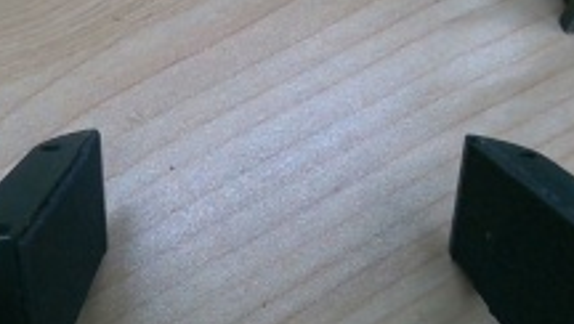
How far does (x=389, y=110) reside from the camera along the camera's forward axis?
0.12 m

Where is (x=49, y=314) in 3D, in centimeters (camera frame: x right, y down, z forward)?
(-2.9, 1.9, 6.9)

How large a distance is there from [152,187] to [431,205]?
0.05 metres

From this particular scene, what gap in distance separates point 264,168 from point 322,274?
0.078 ft

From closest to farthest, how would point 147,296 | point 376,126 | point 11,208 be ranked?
point 11,208, point 147,296, point 376,126

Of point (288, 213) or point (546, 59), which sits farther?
point (546, 59)

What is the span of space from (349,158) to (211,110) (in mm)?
30

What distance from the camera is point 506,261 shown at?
0.08m

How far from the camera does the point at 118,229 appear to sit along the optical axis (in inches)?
4.17

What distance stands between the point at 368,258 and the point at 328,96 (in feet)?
0.12

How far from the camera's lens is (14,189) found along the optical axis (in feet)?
0.23

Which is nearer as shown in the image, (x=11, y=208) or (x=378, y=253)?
(x=11, y=208)

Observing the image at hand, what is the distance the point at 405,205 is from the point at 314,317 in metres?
0.03

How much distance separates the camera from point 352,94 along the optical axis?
12.6cm

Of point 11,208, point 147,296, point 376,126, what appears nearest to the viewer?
point 11,208

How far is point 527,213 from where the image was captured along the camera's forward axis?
0.07 m

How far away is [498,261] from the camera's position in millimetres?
83

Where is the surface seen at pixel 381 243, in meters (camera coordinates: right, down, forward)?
(0.017, 0.015, 0.111)

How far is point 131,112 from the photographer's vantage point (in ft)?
0.39

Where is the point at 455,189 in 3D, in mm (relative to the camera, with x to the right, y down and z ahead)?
(33, 5, 117)

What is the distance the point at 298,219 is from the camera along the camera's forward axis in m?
0.11

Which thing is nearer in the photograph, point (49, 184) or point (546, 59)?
point (49, 184)

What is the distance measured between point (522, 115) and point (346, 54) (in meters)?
0.04
